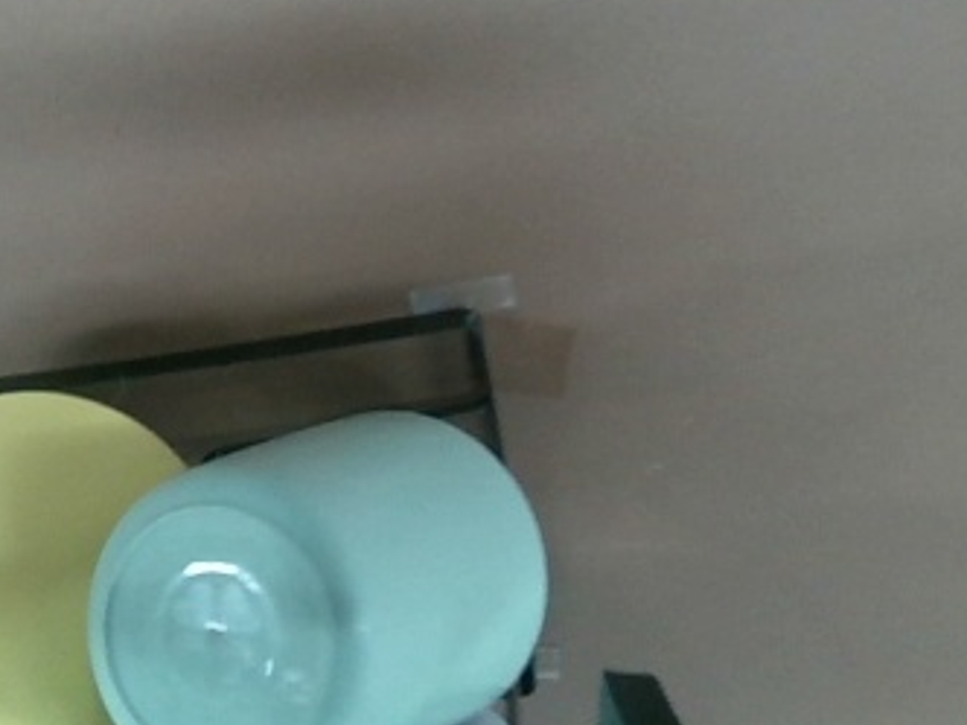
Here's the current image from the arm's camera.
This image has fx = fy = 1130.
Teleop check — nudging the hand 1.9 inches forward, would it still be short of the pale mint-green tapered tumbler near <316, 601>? no
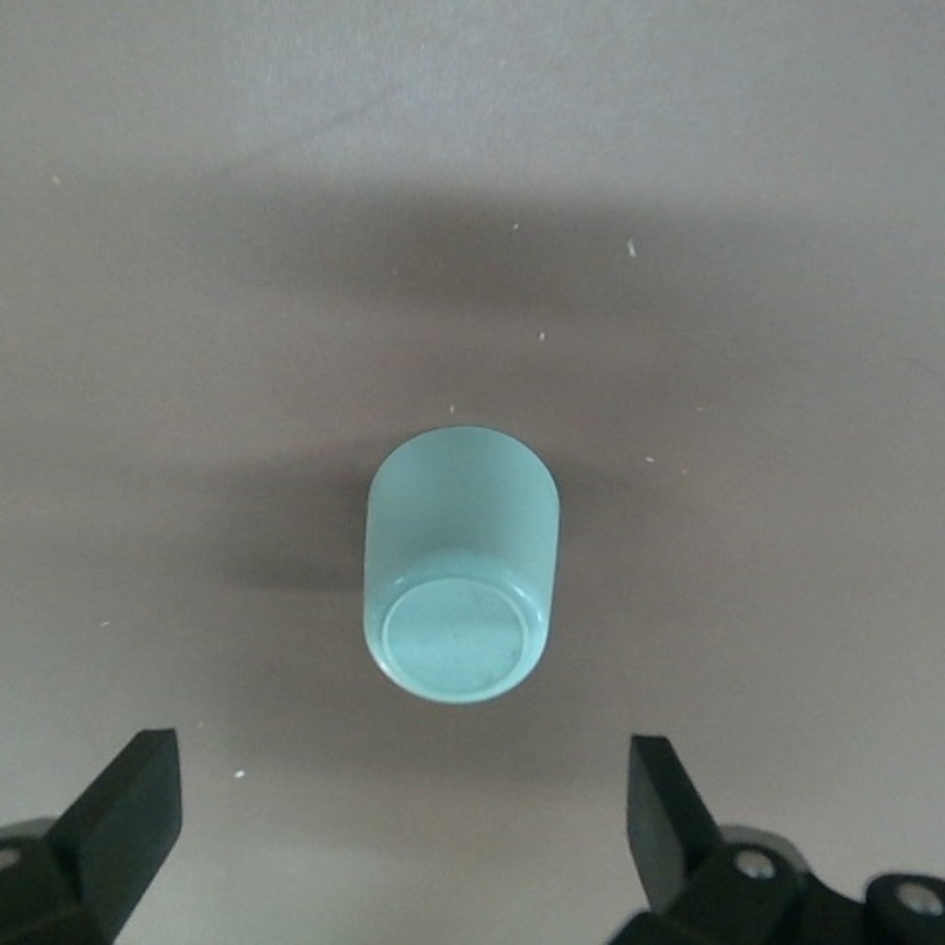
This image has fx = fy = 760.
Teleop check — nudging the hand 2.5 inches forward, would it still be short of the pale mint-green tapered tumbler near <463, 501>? yes
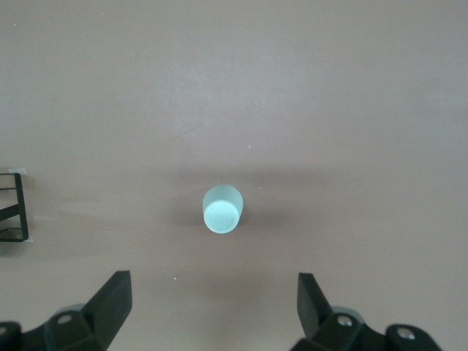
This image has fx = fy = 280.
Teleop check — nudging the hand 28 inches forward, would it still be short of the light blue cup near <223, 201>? no
